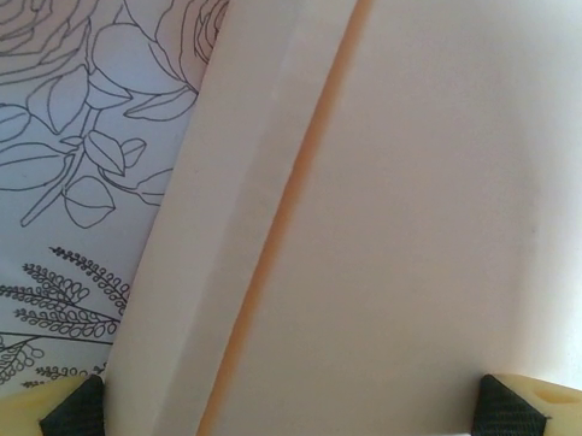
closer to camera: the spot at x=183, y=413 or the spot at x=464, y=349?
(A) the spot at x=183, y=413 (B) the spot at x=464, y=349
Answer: A
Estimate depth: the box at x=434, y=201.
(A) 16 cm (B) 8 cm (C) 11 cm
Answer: B
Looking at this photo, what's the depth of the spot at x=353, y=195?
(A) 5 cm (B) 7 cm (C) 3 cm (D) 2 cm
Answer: B
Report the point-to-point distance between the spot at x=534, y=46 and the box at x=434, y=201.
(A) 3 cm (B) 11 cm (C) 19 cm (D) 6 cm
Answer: A
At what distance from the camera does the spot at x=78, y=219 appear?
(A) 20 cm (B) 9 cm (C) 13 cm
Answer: B
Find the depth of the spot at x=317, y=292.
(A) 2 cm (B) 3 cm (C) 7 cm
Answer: C
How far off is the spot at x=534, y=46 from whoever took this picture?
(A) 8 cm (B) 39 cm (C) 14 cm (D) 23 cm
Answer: A
